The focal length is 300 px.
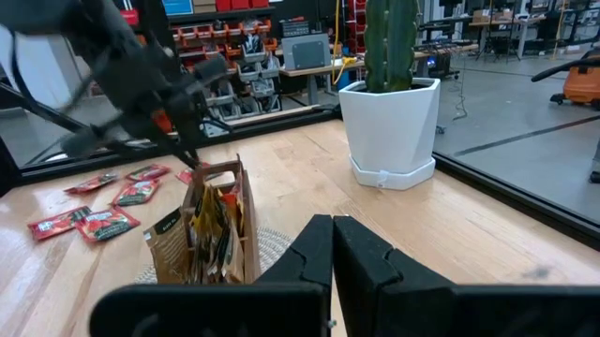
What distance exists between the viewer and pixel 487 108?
3.544 m

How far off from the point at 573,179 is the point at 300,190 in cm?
240.3

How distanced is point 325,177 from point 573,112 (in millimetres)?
3834

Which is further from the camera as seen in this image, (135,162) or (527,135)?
(527,135)

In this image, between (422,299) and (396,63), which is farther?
(396,63)

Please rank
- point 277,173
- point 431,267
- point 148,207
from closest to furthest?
point 431,267 → point 148,207 → point 277,173

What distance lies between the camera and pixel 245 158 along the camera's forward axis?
60.9 centimetres

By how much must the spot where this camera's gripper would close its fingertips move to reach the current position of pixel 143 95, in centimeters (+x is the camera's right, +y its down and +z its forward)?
(-16.4, -9.0, 18.1)

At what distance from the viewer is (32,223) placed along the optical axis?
1.513ft

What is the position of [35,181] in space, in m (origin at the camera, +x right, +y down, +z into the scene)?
(-0.546, 0.022, 0.611)

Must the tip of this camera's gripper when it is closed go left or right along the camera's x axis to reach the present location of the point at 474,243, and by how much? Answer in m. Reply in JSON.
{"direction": "right", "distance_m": 0.175}

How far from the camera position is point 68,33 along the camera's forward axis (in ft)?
0.792

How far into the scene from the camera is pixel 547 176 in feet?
6.890

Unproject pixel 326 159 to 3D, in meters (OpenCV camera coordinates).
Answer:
(0.043, -0.020, 0.563)

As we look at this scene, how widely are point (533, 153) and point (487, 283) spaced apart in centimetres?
273.1

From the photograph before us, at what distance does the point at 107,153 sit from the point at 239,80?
1.555 metres

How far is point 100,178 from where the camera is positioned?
587 millimetres

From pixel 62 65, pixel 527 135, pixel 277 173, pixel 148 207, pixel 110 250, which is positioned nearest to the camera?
pixel 110 250

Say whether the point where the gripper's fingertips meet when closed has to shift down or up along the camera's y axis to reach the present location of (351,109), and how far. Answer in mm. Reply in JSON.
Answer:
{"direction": "up", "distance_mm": 105}

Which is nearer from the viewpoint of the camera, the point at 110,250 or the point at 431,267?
the point at 431,267

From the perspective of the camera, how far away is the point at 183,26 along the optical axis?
195.2cm

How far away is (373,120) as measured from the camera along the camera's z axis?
40.3cm

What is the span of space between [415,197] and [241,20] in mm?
2052

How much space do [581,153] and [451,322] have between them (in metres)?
3.165

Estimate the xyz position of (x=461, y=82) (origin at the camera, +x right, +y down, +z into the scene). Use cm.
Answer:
(241.2, -133.5, 459.4)

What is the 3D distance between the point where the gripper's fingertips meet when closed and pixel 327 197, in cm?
33.8

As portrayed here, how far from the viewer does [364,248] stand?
0.075 metres
